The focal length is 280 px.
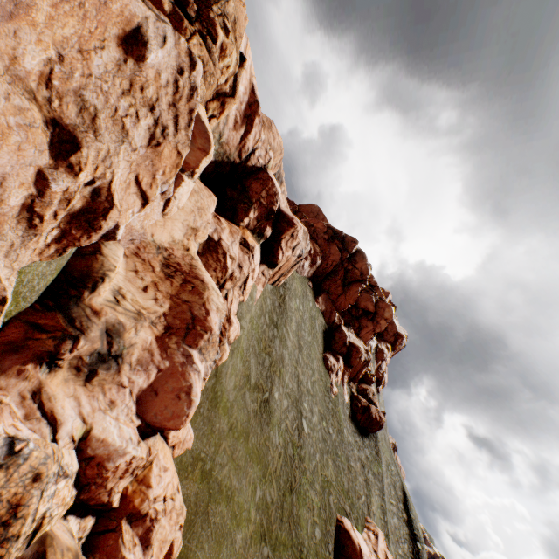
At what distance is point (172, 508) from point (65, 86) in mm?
15448

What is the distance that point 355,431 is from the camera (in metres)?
42.8

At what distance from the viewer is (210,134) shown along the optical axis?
1186 centimetres

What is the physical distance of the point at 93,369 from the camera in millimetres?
8250

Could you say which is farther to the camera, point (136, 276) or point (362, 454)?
point (362, 454)

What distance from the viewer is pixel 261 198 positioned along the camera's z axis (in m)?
21.3

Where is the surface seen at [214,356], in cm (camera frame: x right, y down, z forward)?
(-286, 340, 1229)

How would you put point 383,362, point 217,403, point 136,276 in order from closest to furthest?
1. point 136,276
2. point 217,403
3. point 383,362

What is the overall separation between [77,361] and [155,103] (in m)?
7.15

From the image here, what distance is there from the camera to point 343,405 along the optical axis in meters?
42.8

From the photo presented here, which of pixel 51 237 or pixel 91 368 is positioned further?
pixel 91 368

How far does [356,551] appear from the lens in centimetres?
2672

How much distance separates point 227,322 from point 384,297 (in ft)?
182

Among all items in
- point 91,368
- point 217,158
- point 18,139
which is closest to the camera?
point 18,139

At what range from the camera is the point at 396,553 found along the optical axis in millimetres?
47844

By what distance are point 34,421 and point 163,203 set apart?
28.1 feet

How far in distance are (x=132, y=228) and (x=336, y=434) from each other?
3674 centimetres

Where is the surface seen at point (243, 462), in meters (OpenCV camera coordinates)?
(-2.42, 12.21, 18.66)

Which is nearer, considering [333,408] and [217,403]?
[217,403]

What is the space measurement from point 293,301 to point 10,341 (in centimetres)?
2887

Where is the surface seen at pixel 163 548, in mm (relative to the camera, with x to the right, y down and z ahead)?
(-4817, 11178, 11633)

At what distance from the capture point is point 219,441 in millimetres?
16656

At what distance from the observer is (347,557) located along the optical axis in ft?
86.7
